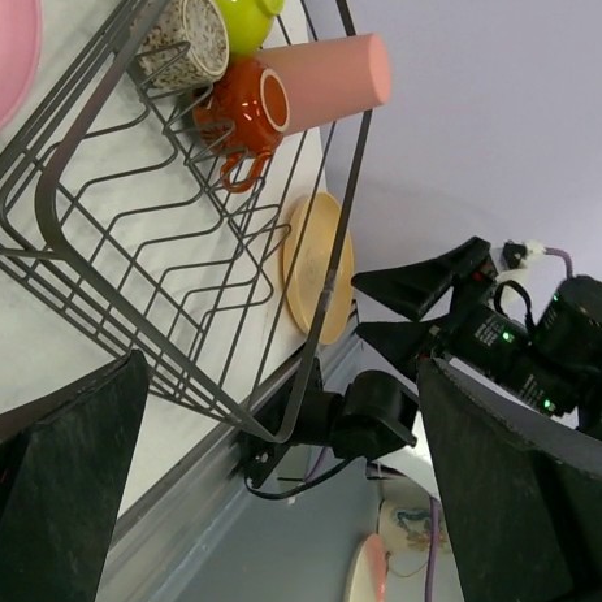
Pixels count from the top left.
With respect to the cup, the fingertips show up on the left side of the frame.
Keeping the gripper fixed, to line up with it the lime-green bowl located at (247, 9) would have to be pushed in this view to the right.
